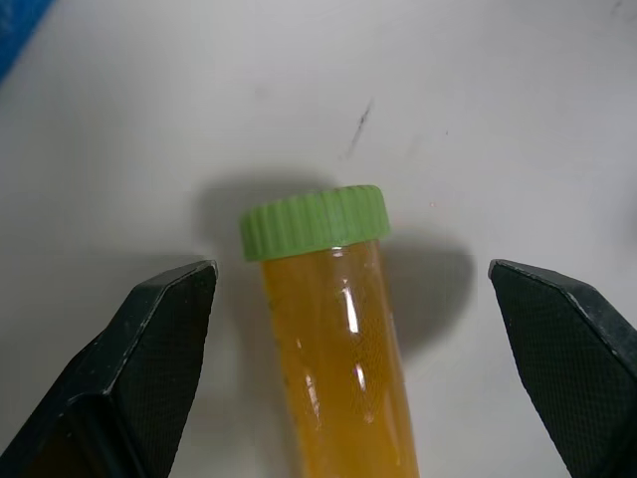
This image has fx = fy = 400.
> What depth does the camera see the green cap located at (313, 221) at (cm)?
Around 8.3 cm.
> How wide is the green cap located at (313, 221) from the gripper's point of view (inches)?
Around 0.5 in across.
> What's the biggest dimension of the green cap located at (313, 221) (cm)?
Best guess, 3.4 cm.
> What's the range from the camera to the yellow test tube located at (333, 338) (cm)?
Approximately 9.0 cm.
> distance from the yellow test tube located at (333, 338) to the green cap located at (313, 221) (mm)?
Looks like 27 mm.
